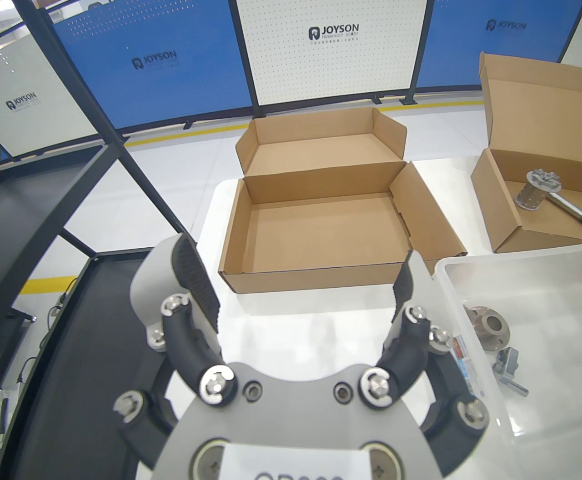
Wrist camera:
Input: Is the surface at [398, 215] nearer the camera than the surface at [464, 61] is?
Output: Yes.
Input: Point to any bin. It may not be in the frame, in which case answer "None".
Output: [454, 267]
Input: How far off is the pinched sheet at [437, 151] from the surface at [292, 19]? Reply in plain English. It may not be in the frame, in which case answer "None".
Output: None
Input: Find a flange and give the pixel. It may not be in the frame, in which case answer "None".
Output: [488, 326]
Input: Work out how far the surface at [180, 158] is from the camera's viewpoint. Reply in plain English.
Output: I'd say 1.694 meters.
